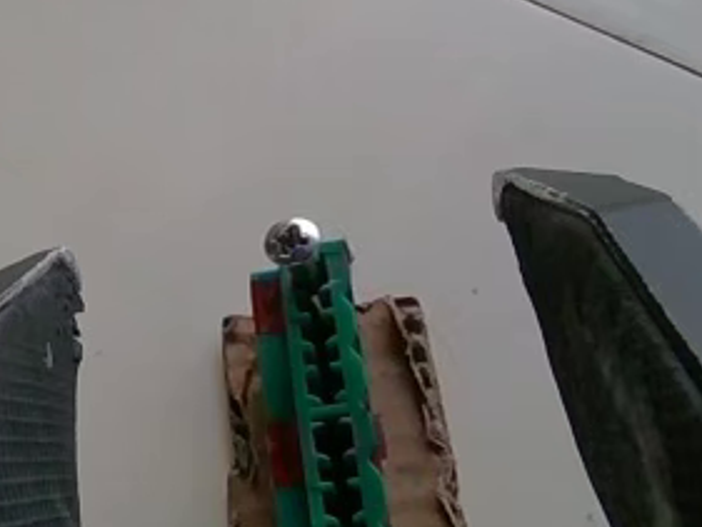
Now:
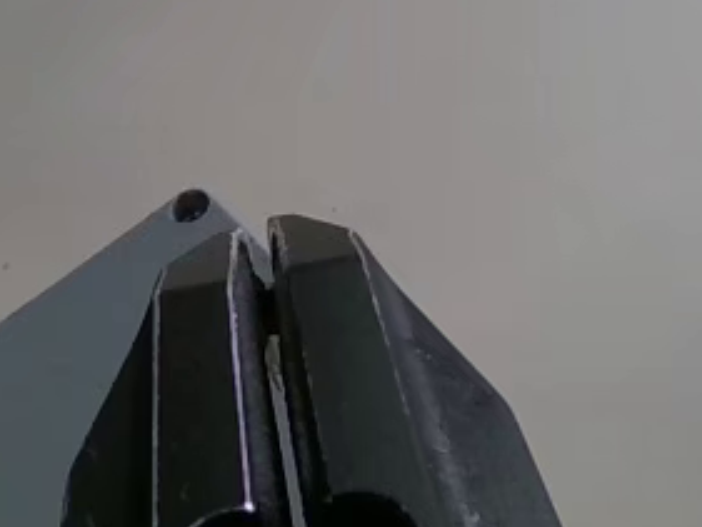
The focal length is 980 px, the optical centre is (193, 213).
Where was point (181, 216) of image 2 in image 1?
moved
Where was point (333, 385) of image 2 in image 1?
on the gripper
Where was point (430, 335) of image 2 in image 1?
on the gripper
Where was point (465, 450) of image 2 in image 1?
on the gripper
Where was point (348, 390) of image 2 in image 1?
on the gripper
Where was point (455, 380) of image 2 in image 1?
on the gripper
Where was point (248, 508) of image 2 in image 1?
on the gripper
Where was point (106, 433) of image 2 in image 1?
on the gripper
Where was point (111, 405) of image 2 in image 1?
on the gripper
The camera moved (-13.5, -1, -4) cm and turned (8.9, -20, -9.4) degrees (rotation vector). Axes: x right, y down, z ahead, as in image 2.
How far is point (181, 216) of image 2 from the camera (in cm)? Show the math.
Match in image 1: it moved, so can't triangulate
Depth by eye ~ 17.2 cm
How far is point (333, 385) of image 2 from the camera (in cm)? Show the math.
Match in image 1: it moves with the camera, so can't triangulate
Depth by eye ~ 7.0 cm
